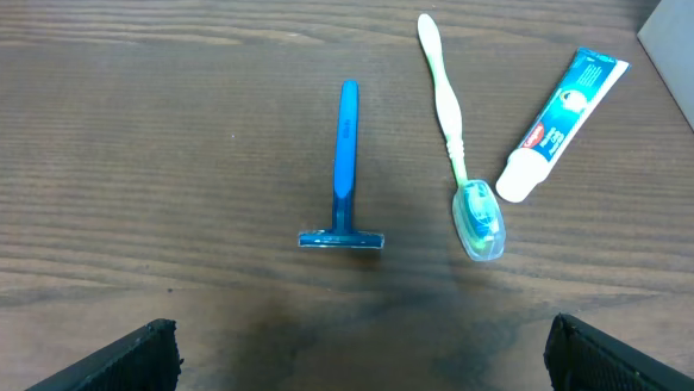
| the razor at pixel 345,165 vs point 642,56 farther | point 642,56 |
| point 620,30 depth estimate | 278 mm |
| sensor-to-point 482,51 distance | 270 mm |
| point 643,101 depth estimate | 243 mm |
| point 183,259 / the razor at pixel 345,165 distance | 97 mm |
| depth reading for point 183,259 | 198 mm |
